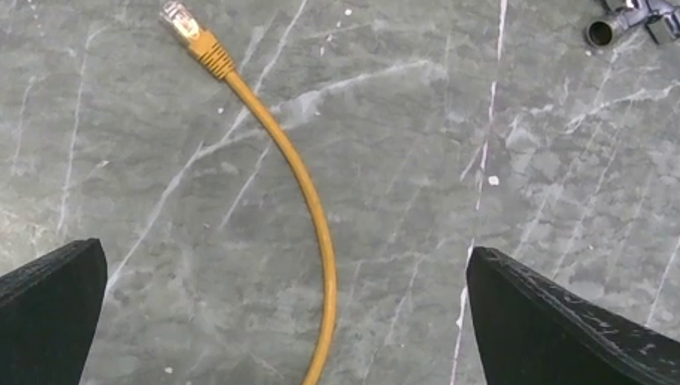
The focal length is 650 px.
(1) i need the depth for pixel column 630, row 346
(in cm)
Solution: 9.0 cm
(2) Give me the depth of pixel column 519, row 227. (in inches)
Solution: 15.1 in
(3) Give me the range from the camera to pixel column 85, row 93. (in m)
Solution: 0.292 m
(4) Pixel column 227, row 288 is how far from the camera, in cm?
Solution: 30.7 cm
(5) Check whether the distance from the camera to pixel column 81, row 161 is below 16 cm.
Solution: no
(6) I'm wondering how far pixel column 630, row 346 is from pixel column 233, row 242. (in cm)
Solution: 23.9 cm
